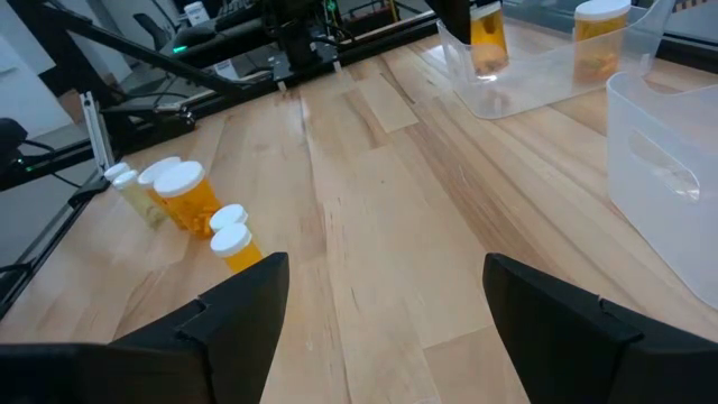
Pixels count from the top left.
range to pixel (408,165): 36 centimeters
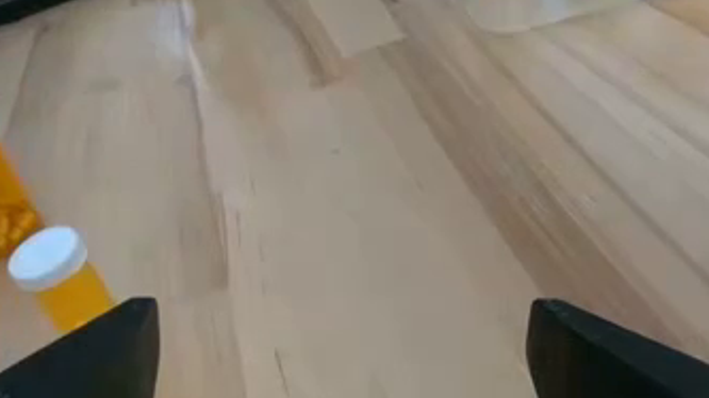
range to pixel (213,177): 36 centimeters
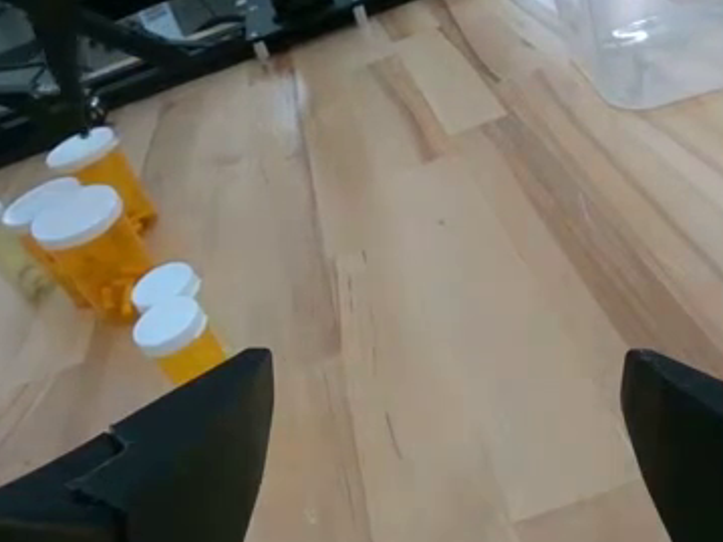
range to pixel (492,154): 39 centimeters
